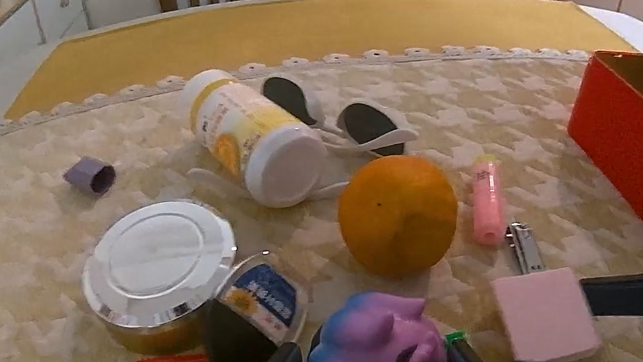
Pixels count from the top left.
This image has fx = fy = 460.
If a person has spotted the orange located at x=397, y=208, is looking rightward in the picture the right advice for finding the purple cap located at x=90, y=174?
no
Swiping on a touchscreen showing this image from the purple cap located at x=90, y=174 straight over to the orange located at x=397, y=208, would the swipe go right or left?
right
